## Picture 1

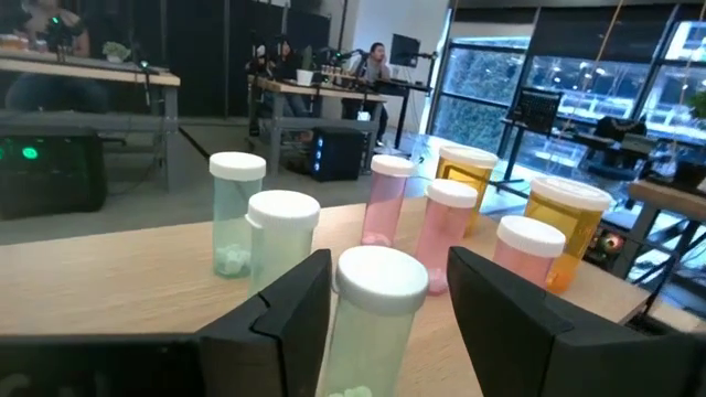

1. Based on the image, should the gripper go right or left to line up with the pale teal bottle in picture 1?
left
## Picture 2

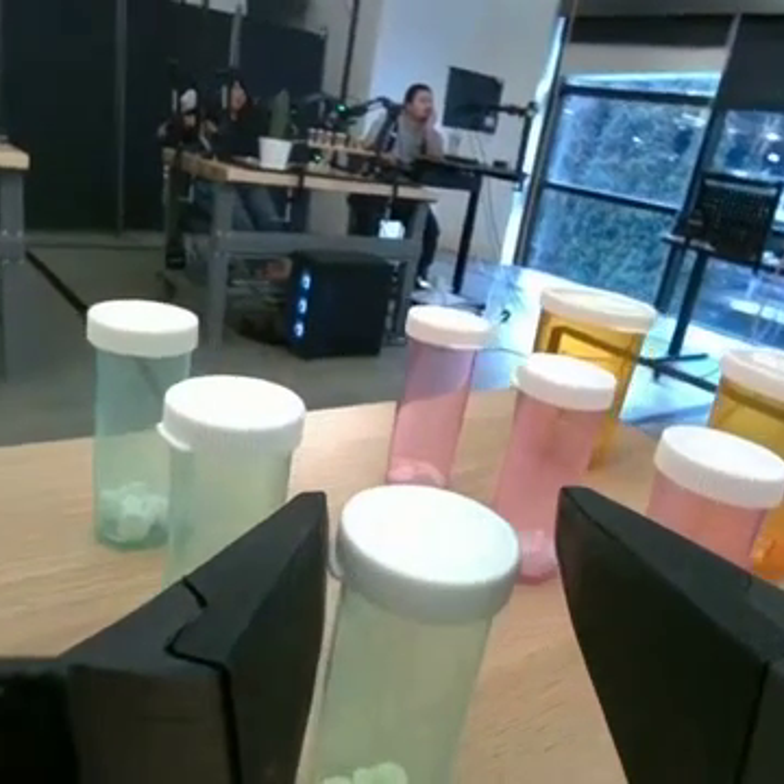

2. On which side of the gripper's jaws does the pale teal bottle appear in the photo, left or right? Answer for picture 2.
left
